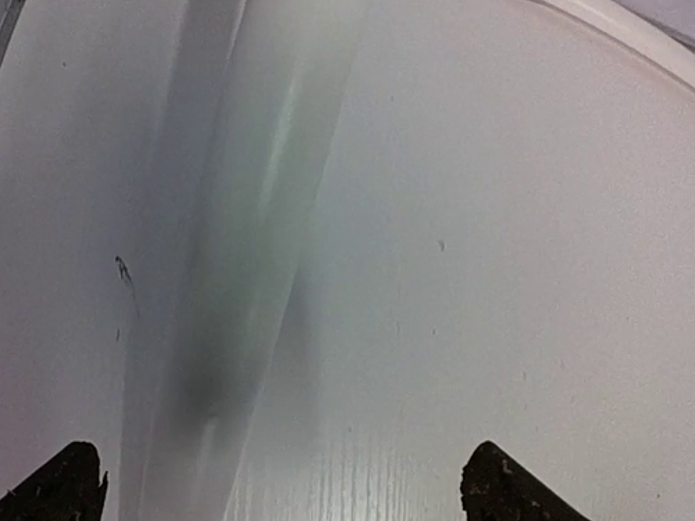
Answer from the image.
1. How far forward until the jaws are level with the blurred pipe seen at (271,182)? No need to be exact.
14 cm
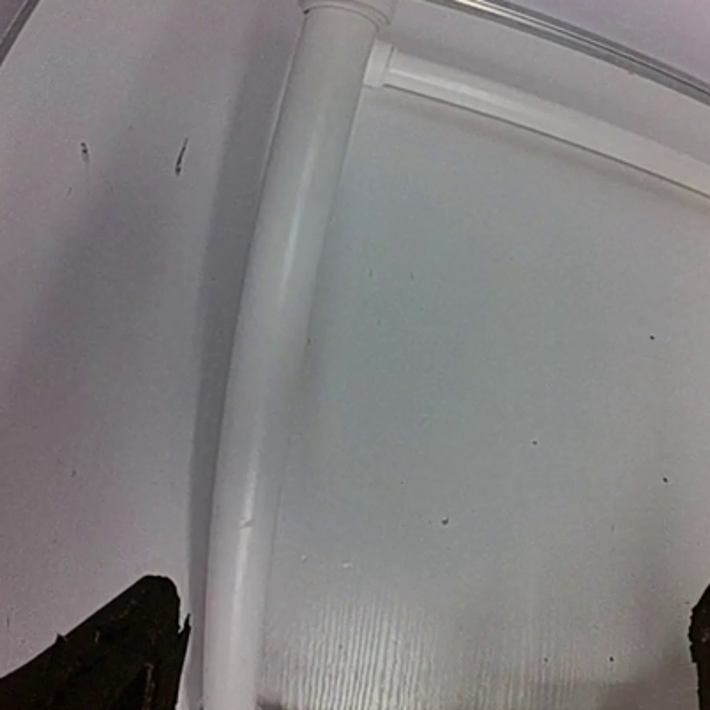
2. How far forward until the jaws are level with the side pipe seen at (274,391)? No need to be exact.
10 cm
